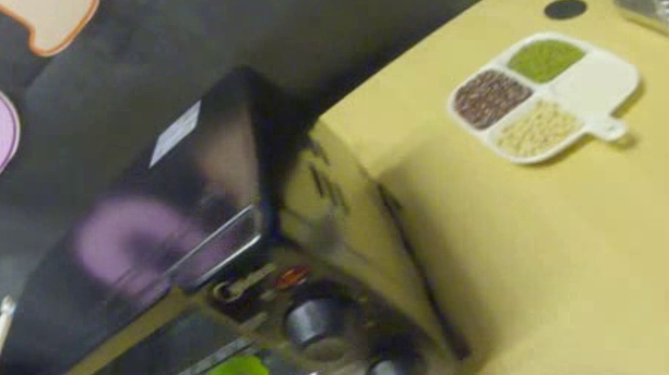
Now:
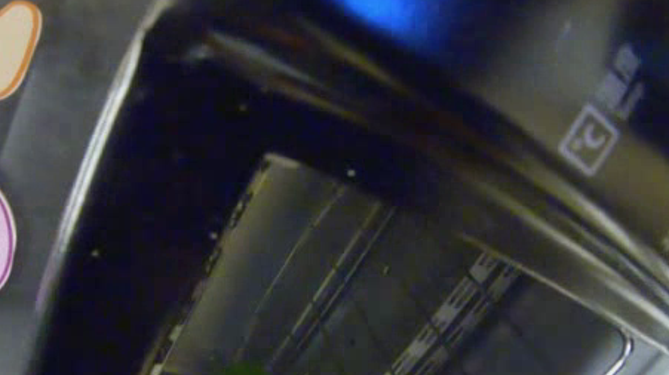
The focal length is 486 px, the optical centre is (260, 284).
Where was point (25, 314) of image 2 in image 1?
[2, 210]
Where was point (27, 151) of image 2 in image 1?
[48, 93]
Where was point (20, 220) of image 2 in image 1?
[24, 138]
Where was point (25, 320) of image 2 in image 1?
[3, 217]
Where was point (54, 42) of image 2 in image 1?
[100, 21]
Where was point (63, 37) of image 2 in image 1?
[107, 19]
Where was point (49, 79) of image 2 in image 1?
[86, 48]
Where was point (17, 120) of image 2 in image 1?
[48, 69]
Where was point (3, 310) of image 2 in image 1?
out of view
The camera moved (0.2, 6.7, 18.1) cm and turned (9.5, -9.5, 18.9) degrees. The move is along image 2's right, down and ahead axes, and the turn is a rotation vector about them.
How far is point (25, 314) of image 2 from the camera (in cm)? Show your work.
In image 1: (2, 210)
Lens distortion: too large to triangulate
Depth ~ 65.0 cm
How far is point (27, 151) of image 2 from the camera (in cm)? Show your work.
In image 1: (48, 93)
Lens distortion: too large to triangulate
Depth ~ 49.1 cm
